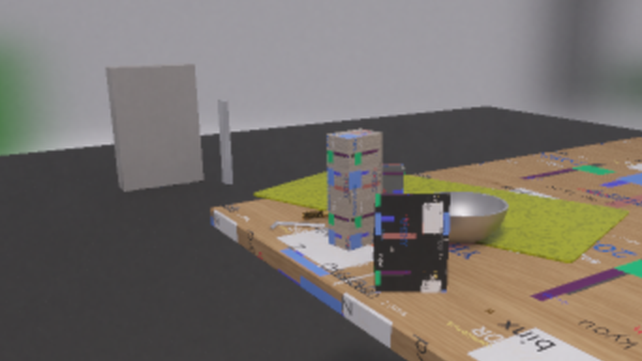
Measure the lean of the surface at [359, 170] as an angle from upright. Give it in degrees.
0
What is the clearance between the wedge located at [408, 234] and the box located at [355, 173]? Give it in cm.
2.9
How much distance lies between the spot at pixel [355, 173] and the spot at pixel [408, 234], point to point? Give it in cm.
13.6
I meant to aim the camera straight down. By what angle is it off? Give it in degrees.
76
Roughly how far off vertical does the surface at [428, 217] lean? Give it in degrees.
0
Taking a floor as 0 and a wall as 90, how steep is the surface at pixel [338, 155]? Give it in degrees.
90
